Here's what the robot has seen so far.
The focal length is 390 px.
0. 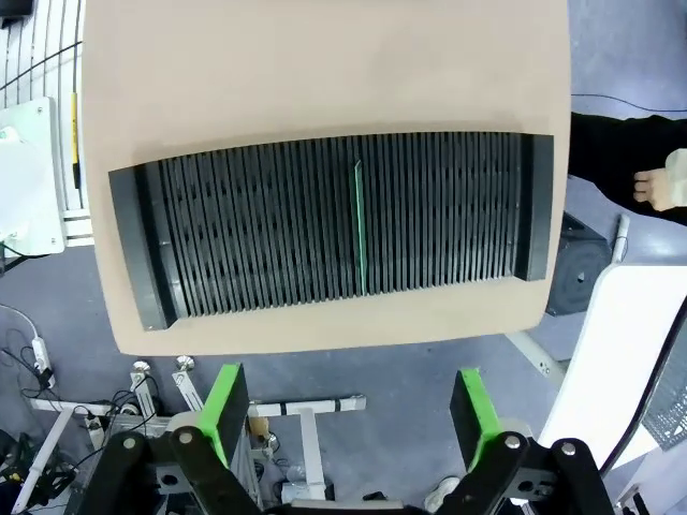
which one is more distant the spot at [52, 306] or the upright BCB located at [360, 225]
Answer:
The farther one is the spot at [52, 306].
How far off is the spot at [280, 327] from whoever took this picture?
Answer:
Looks like 46.0 cm.
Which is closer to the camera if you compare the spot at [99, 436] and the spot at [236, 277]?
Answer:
The closer one is the spot at [236, 277].
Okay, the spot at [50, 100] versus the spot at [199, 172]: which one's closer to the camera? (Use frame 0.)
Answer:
The spot at [199, 172] is closer.
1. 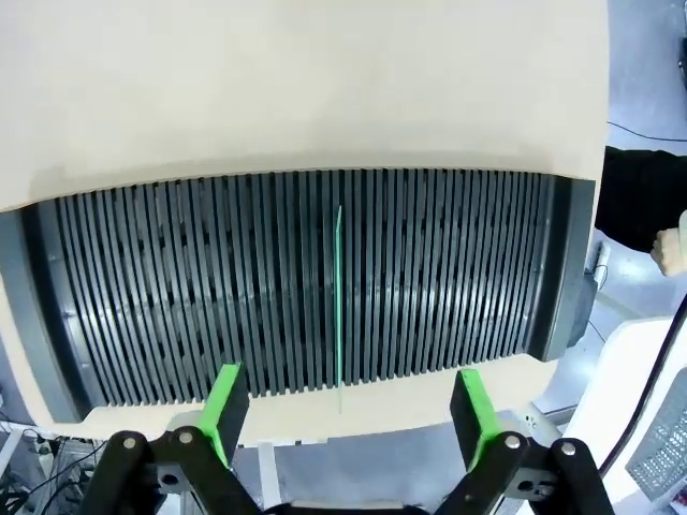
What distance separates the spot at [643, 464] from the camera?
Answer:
It's about 64.6 cm away.
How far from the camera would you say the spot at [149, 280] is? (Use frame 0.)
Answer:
I'd say 36.9 cm.
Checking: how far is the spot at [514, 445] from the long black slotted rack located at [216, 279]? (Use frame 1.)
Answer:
Estimated: 22.5 cm.
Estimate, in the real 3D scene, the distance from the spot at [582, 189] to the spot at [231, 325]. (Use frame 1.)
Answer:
That's roughly 31.4 cm.
